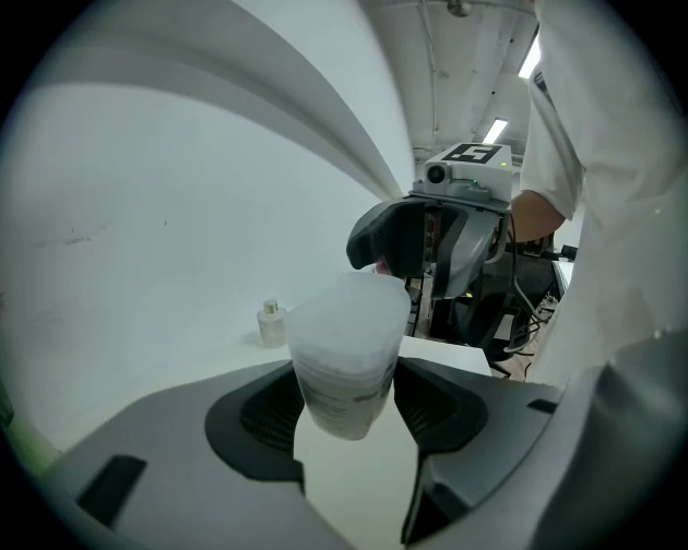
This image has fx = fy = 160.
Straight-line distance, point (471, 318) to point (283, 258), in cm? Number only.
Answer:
105.0
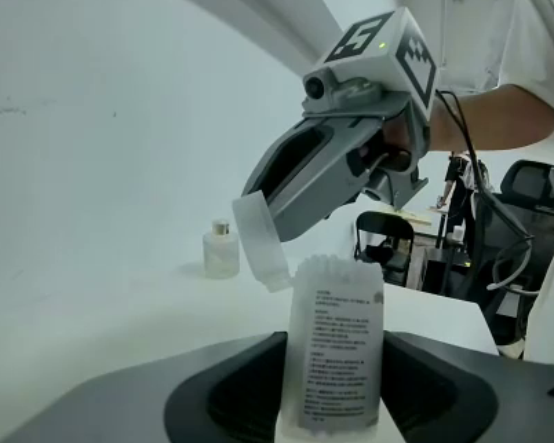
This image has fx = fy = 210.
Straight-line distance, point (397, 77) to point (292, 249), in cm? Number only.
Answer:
78.7
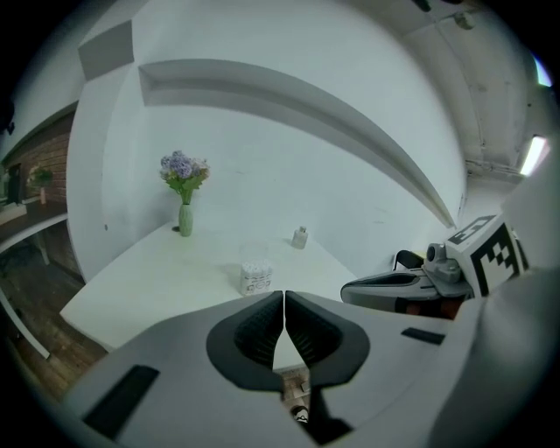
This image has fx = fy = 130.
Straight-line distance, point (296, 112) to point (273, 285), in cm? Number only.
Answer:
78.9
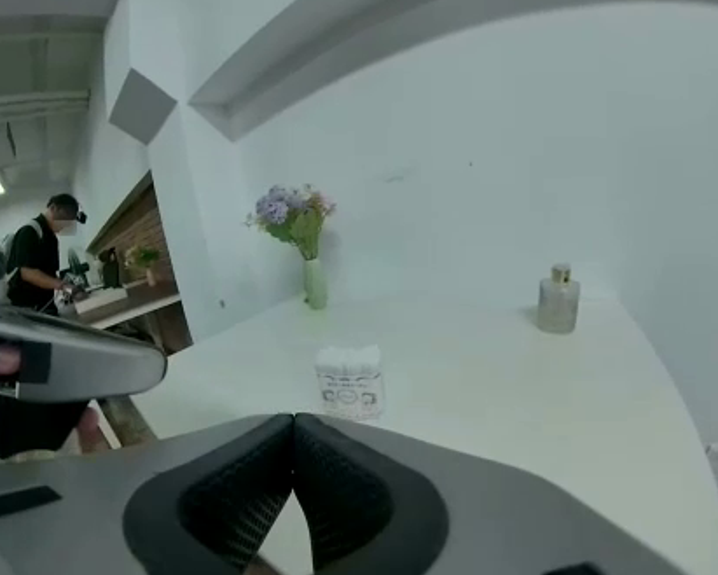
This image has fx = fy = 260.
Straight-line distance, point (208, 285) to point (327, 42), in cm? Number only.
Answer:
86.5
